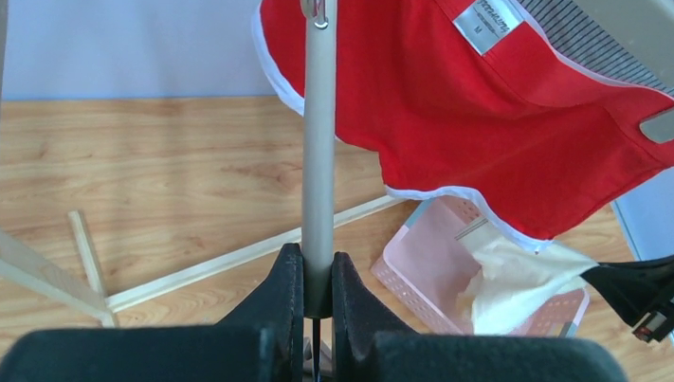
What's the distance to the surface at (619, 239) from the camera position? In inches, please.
32.4 in
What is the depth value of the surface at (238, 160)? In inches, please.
25.2 in
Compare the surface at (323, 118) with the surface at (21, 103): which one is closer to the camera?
The surface at (323, 118)
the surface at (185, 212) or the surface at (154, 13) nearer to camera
The surface at (154, 13)
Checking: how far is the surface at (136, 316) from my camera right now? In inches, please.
20.2 in
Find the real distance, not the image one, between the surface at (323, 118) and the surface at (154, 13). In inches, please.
18.3 in
